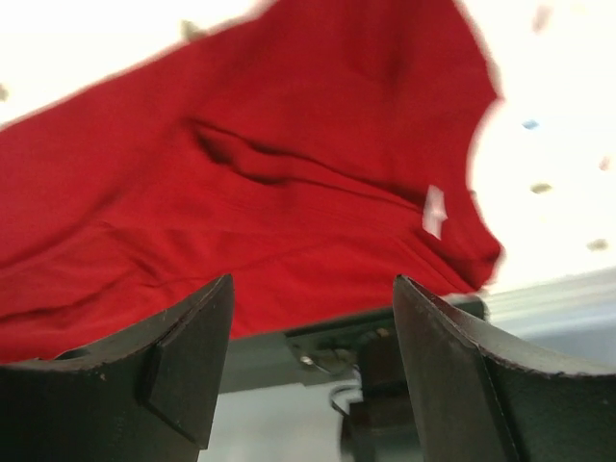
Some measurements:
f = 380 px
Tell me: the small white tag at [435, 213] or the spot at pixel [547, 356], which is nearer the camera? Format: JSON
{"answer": "spot at pixel [547, 356]"}
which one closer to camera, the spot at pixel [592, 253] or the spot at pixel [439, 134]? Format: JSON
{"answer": "spot at pixel [439, 134]"}
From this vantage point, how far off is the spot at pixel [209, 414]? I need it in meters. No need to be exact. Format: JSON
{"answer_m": 0.11}
